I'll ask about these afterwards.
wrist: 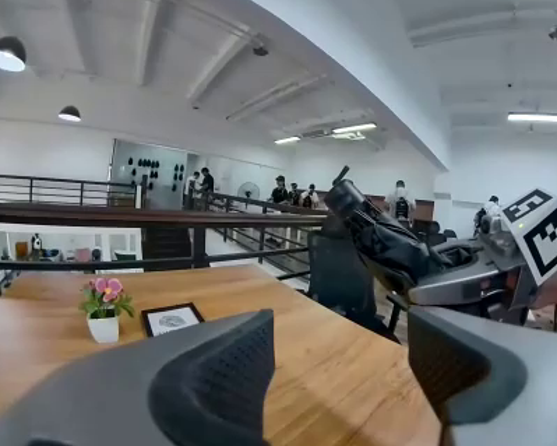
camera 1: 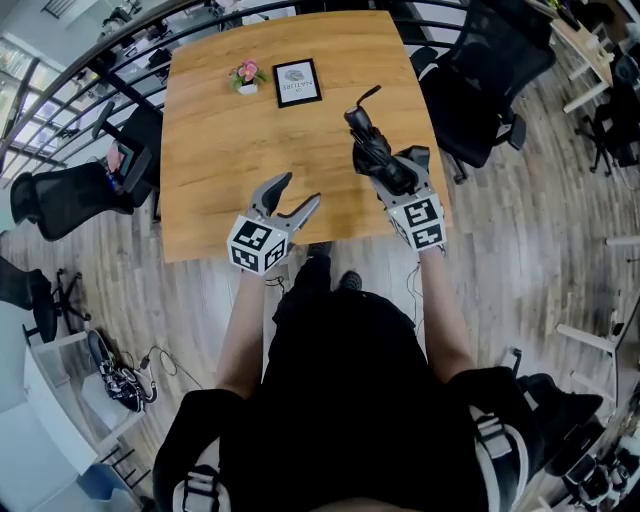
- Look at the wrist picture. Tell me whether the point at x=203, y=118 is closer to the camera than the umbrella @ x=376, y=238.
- no
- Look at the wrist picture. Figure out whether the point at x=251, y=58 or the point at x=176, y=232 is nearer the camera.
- The point at x=251, y=58, it seems.
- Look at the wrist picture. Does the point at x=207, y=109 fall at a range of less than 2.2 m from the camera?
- no
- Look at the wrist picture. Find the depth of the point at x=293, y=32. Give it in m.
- Close to 1.03 m.
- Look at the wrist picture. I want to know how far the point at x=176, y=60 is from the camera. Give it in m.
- 3.53 m from the camera.
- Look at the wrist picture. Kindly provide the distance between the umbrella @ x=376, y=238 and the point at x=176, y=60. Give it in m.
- I'd say 5.08 m.
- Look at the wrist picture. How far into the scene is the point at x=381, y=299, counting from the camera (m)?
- I'd say 2.20 m.
